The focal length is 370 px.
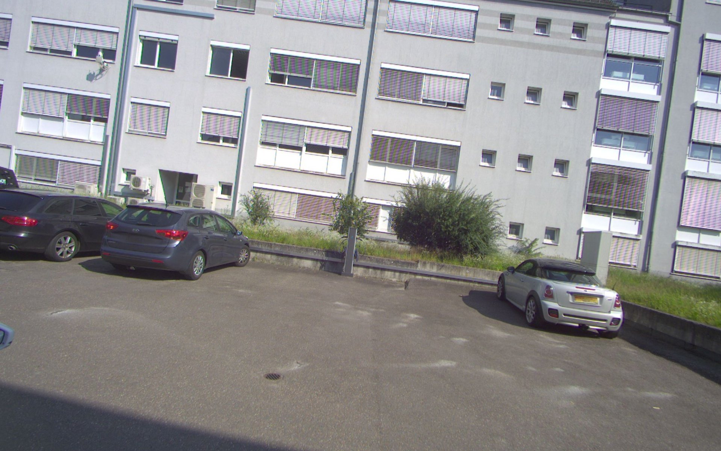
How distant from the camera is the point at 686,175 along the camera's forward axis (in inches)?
672

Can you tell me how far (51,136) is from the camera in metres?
17.9

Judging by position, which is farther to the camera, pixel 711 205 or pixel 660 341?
pixel 711 205

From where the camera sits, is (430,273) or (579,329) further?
(430,273)

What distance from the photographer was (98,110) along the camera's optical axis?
17.8 metres

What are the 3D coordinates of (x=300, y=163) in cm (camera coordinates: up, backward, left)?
(281, -1766, 287)

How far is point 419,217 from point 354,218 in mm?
3384

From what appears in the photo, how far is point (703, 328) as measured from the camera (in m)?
6.39

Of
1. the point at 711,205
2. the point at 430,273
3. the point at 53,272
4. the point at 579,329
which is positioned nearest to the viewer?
the point at 53,272

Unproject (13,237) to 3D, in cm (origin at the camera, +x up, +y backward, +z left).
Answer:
(-22, -727, 677)

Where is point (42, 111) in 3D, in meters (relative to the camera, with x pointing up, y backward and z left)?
(5.23, -17.91, 15.16)

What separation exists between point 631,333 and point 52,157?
76.6 feet

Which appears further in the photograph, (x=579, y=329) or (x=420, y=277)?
(x=420, y=277)

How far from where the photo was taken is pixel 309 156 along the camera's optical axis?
1767 centimetres

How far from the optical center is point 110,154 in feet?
58.1

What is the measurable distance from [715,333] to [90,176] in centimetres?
2251

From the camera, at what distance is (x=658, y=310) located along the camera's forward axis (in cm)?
783

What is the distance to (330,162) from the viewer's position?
57.9ft

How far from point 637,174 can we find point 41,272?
21612 millimetres

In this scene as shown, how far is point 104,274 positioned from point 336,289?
15.7ft

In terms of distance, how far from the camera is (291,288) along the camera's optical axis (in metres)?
8.27

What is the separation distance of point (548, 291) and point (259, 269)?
7.35 metres

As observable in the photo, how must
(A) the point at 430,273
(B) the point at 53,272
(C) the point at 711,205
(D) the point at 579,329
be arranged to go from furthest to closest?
(C) the point at 711,205, (A) the point at 430,273, (D) the point at 579,329, (B) the point at 53,272
